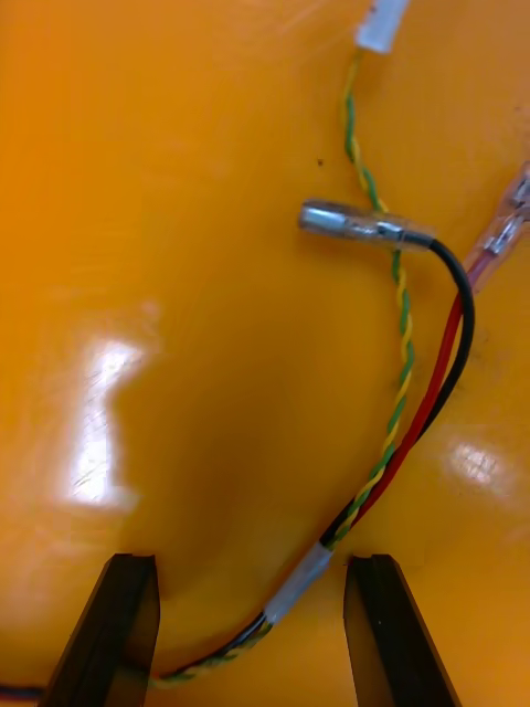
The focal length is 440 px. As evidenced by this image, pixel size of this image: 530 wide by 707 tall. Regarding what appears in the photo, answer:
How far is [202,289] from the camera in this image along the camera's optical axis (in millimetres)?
80

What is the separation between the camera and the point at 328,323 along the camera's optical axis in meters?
0.08

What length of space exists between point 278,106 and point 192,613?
112 mm

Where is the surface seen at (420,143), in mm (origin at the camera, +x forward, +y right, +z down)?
(71, 27, -35)

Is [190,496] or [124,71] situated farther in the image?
[190,496]

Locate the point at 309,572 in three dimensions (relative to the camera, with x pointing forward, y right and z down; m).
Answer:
(0.097, 0.012, 0.049)

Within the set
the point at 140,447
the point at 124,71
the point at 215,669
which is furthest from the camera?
the point at 215,669

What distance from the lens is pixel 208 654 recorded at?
0.365 feet

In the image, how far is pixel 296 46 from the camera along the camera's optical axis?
2.63 inches

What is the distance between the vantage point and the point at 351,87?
0.07m

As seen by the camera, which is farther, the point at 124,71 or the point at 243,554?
the point at 243,554

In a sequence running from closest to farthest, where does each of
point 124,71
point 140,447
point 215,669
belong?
point 124,71 < point 140,447 < point 215,669

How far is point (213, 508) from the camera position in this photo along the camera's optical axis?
96 mm

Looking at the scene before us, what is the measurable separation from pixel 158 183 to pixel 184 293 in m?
0.02

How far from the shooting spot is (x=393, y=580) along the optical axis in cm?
9.0

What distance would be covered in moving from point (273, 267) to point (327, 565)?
6.7 cm

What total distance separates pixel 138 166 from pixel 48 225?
0.064ft

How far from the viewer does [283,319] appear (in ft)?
0.27

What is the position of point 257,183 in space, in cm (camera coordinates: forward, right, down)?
(7.4, 0.0, -2.9)

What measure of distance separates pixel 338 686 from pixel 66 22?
6.18 inches

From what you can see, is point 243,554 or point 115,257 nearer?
point 115,257

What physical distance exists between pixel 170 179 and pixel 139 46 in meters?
0.02

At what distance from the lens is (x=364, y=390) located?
8.7 cm
